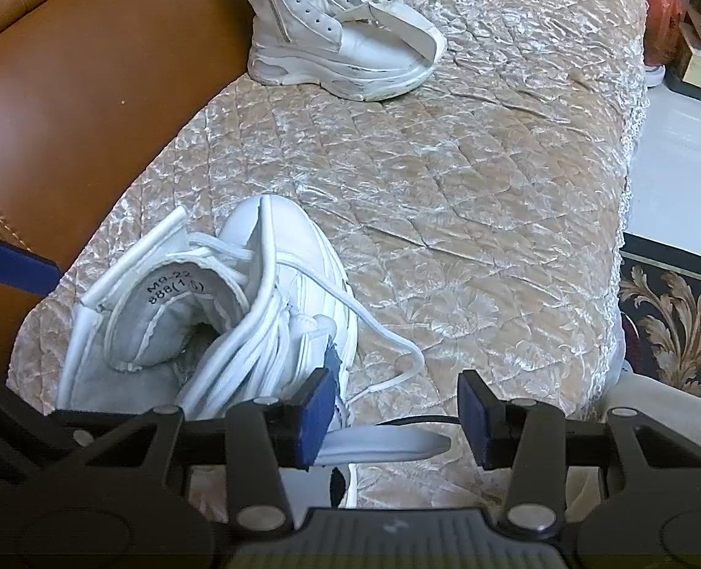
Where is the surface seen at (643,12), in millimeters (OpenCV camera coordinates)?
(409, -395, 474)

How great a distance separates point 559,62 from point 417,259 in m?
0.351

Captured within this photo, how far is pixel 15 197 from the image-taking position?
1.281ft

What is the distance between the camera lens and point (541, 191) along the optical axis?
417mm

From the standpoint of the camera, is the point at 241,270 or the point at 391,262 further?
the point at 391,262

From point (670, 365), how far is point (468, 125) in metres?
0.591

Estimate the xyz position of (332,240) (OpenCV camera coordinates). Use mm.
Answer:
(-16, -39, 410)

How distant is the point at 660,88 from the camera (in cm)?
113.6

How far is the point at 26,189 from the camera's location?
0.400 m

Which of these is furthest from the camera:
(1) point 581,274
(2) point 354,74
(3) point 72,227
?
(2) point 354,74

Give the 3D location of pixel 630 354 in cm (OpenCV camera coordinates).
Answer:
(49.7, 12.7, 70.6)

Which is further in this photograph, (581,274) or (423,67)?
(423,67)

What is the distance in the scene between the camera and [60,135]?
42.2 cm

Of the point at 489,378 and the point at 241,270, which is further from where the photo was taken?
the point at 489,378

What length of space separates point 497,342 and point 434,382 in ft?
0.197

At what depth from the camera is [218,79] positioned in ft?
1.887

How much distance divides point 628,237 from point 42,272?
99.1 centimetres

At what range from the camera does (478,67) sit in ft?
1.760

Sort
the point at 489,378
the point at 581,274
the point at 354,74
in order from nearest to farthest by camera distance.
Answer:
the point at 489,378, the point at 581,274, the point at 354,74

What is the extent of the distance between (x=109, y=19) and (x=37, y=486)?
584 millimetres

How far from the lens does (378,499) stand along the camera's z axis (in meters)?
0.295

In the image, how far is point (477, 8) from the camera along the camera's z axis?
0.505 metres

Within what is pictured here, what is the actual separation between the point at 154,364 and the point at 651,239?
3.296 feet
